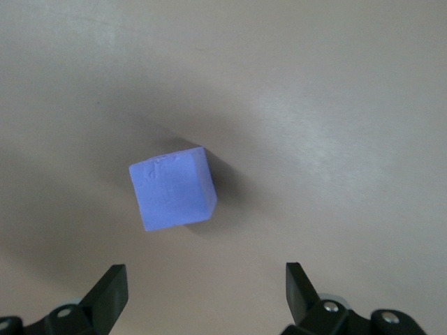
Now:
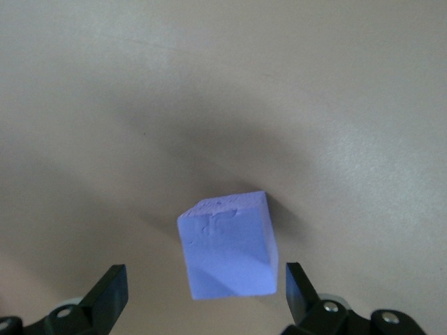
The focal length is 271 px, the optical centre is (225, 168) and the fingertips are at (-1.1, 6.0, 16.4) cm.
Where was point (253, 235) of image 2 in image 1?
[189, 175]
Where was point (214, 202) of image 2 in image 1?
[161, 156]
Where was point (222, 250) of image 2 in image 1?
[166, 189]
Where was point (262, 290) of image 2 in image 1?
[200, 218]
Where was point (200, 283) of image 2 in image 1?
[150, 216]
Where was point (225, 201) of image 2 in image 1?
[169, 154]
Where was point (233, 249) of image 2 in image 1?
[175, 188]
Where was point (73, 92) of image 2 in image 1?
[26, 65]
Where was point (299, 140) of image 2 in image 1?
[232, 106]
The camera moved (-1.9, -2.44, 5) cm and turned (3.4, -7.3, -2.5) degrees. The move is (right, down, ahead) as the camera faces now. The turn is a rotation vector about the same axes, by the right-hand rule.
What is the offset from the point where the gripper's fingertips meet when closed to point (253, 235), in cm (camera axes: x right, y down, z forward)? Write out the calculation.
In image 1: (189, 175)
Lens distortion: small
Without the rotation = (189, 175) rotated by (-3.4, 7.3, 2.5) degrees = (223, 190)
Disparity in y = 190 - 235 = -45 px
Pixels from centre = 190 - 168 = 22 px
Depth = (focal length * move down - pixels from centre * move ahead) / disparity = (271 * (-2.44) - 22 * 5) / (-45) = (-661.24 - 110) / (-45) = -771.24 / (-45) = 17.1 cm
Right of the camera = (x - centre x) * depth / focal length = (253 - 225) * 17.1 / 271 = 1.8 cm
Down from the camera = (y - centre y) * depth / focal length = (235 - 168) * 17.1 / 271 = 4.2 cm
Offset = (right, down, depth) - fingertips = (1.8, 4.2, 17.1) - (-1.1, 6.0, 16.4) = (2.9, -1.8, 0.7) cm
Between the fingers? maybe
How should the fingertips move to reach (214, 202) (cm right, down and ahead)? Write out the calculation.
In image 1: (161, 156)
Lens distortion: small
Without the rotation = (161, 156) rotated by (-3.4, 7.3, 2.5) degrees = (197, 170)
Disparity in y = 170 - 202 = -32 px
Pixels from centre = 170 - 168 = 2 px
Depth = (focal length * move down - pixels from centre * move ahead) / disparity = (271 * (-2.44) - 2 * 5) / (-32) = (-661.24 - 10) / (-32) = -671.24 / (-32) = 21.0 cm
Right of the camera = (x - centre x) * depth / focal length = (214 - 225) * 21.0 / 271 = -0.9 cm
Down from the camera = (y - centre y) * depth / focal length = (202 - 168) * 21.0 / 271 = 2.6 cm
Offset = (right, down, depth) - fingertips = (-0.9, 2.6, 21.0) - (-1.1, 6.0, 16.4) = (0.2, -3.4, 4.6) cm
Between the fingers? no
